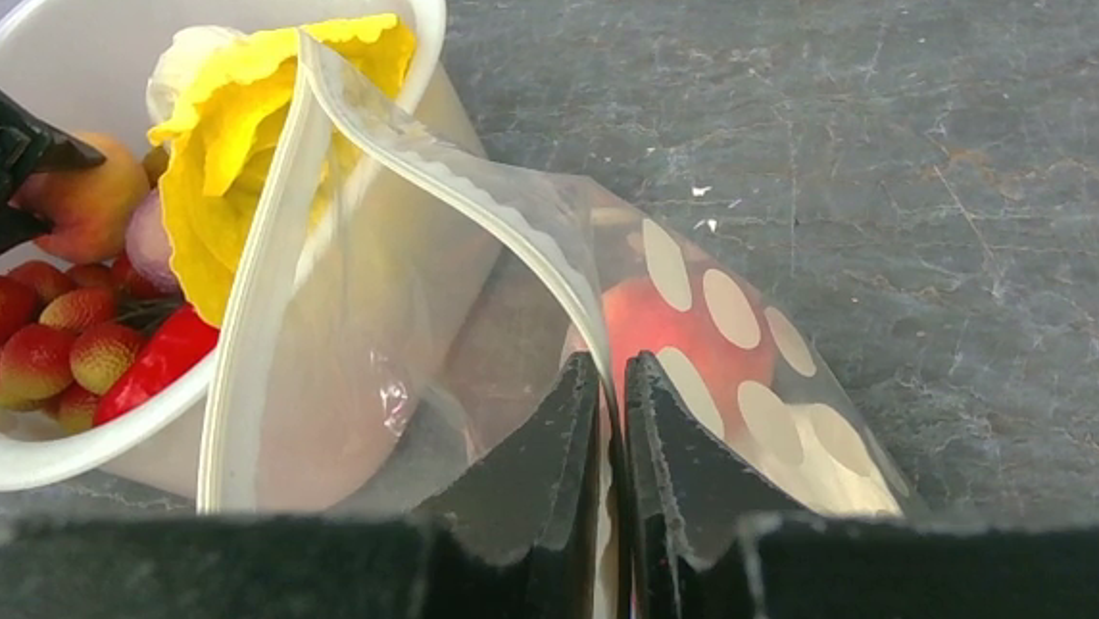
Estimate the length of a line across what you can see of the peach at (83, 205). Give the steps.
Real size: about 6.8 cm
Opposite edges: (42, 247), (133, 156)
Size in pixels = sqrt((133 - 42)^2 + (247 - 156)^2) = 129 px
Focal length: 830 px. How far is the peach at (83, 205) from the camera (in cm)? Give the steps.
Depth = focal length * real size / size in pixels = 830 * 6.8 / 129 = 43.8 cm
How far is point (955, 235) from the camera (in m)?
0.395
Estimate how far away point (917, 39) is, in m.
0.471
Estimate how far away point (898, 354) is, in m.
0.371
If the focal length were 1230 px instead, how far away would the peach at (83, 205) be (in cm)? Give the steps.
Depth = focal length * real size / size in pixels = 1230 * 6.8 / 129 = 64.8 cm
